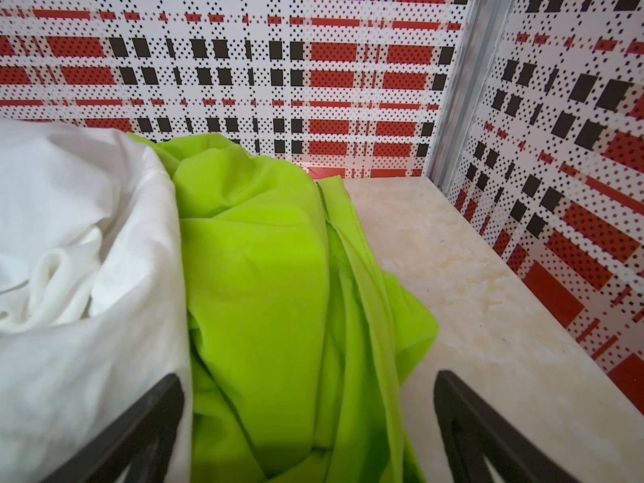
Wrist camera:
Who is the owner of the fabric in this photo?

The photo does not show that.

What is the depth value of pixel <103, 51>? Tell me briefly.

Roughly 361 millimeters from the viewpoint.

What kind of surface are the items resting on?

They are resting on a flat, pale beige surface with a faintly mottled look.

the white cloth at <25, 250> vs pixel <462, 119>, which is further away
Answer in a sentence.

Pixel <462, 119> is more distant.

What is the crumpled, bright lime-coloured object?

A piece of fabric.

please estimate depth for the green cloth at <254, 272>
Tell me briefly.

128 millimeters.

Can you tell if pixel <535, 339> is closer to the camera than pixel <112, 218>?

nope

